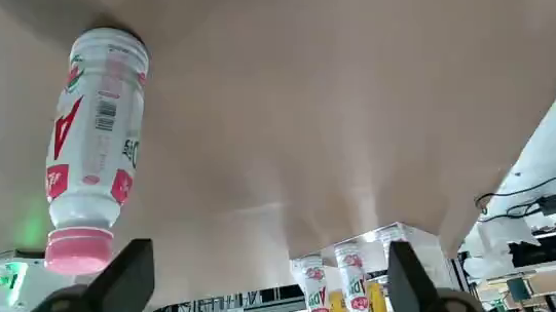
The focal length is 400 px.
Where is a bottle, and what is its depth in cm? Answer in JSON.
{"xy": [97, 141], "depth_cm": 29.3}
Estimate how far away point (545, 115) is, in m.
0.598
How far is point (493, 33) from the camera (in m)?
0.427
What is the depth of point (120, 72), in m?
0.335
